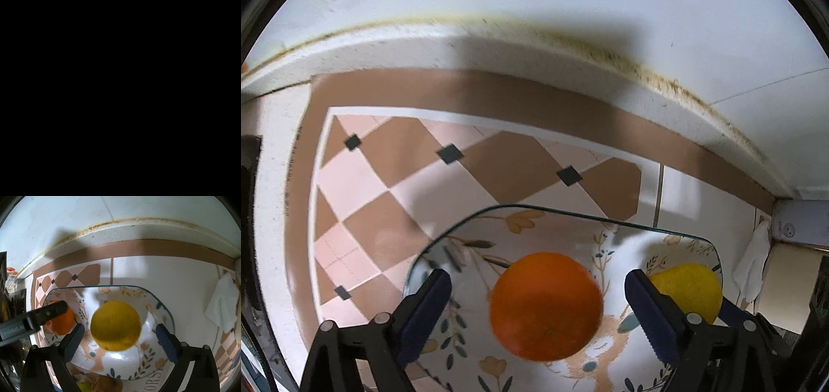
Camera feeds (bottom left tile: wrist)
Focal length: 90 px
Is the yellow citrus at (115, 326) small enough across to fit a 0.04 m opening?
No.
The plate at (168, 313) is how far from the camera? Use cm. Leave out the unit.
11
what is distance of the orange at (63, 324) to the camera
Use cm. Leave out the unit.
13
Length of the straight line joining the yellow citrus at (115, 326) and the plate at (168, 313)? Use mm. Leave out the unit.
70
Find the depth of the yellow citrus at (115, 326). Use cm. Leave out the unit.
9
